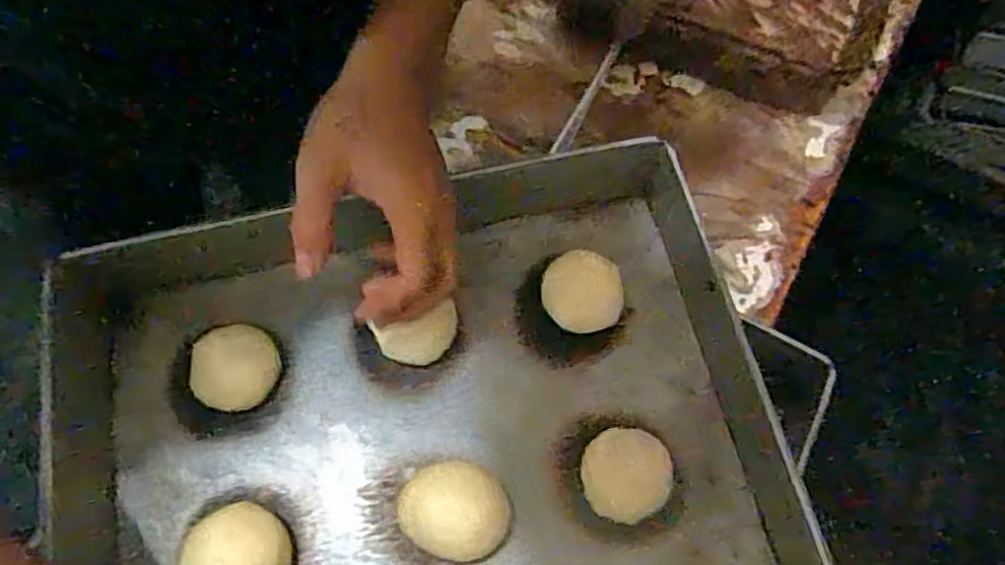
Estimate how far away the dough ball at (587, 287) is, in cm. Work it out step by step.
Opposite edges: (582, 249), (582, 335)
True size: about 5.9 cm
Size in the image = 335 - 249 = 86 px
Focal length: about 690 px
Distance = focal length * true size / size in the image = 690 * 5.9 / 86 = 47.3 cm
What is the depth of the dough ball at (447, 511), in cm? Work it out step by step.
Opposite edges: (396, 511), (511, 511)
True size: about 7.1 cm
Size in the image = 511 - 396 = 115 px
Distance = focal length * true size / size in the image = 690 * 7.1 / 115 = 42.6 cm
